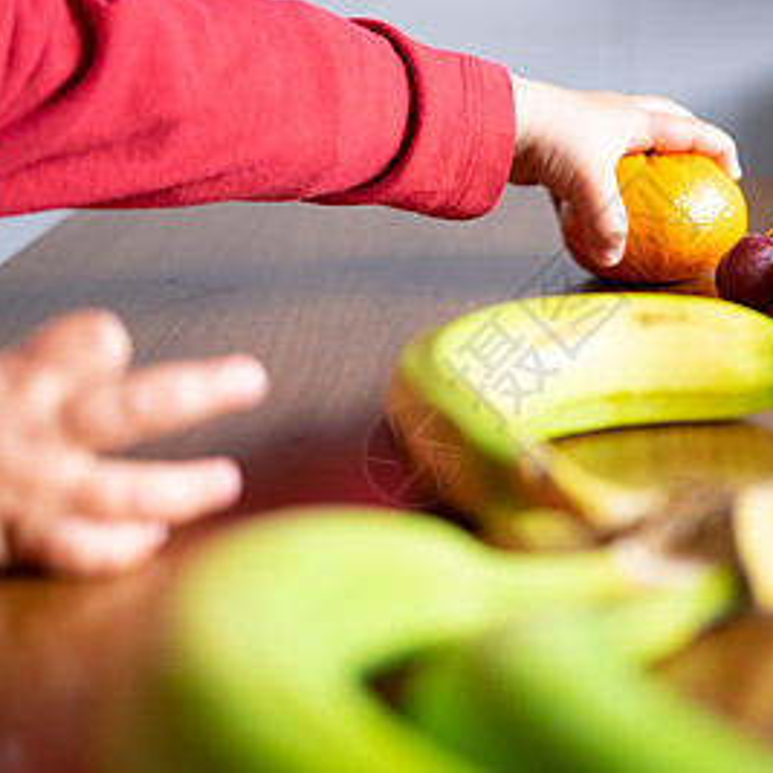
The camera is separated from the orange fruit located at [670, 218] by 31.9 inches.
The camera is separated from the red sweater sleeve located at [230, 99] by 31.2 inches.
The camera is separated from the yellow banana located at [609, 386] by 25.8 inches.
The camera is separated from the point at [59, 635] by 21.3 inches.
The camera is separated from the point at [96, 505] by 22.4 inches.
The camera is separated from the point at [114, 79] by 29.7 inches.
